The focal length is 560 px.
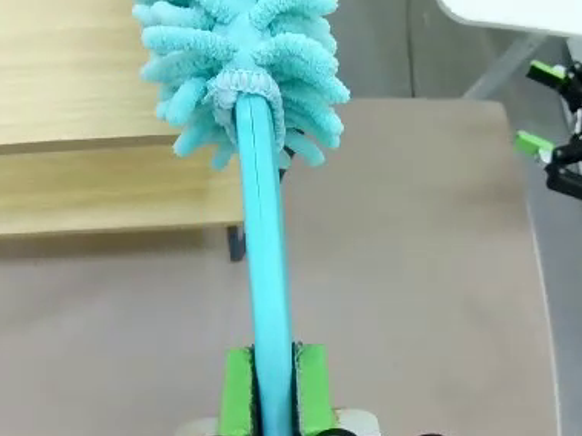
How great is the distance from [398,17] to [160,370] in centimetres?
158.8

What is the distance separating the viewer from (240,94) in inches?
5.31

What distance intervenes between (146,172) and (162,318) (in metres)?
0.195

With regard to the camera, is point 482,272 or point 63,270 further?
point 482,272

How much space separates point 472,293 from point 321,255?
20.0 centimetres

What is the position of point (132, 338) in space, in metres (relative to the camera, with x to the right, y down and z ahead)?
(-0.169, 0.131, 0.576)

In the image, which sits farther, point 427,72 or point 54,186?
point 427,72

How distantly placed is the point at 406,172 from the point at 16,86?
51.7cm

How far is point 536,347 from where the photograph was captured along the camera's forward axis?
0.669 meters

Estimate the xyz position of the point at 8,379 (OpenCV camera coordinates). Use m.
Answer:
(-0.303, 0.178, 0.534)

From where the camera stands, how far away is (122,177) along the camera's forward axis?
45.8cm

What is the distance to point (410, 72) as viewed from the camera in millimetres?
1751

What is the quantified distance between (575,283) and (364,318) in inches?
57.49

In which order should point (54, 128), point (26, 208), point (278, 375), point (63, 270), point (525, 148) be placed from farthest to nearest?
point (63, 270) → point (525, 148) → point (26, 208) → point (54, 128) → point (278, 375)

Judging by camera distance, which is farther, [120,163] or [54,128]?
[120,163]

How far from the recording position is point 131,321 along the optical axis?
58.1 cm

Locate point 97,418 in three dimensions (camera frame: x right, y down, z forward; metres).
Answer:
(-0.203, 0.215, 0.544)

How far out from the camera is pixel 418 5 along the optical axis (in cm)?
185.0

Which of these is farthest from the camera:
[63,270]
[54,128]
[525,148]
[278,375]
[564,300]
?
[564,300]

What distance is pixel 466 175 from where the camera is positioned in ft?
2.350

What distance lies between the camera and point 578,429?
162.5cm

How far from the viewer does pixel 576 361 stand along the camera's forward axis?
169.0 cm

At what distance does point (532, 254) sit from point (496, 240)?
0.059m
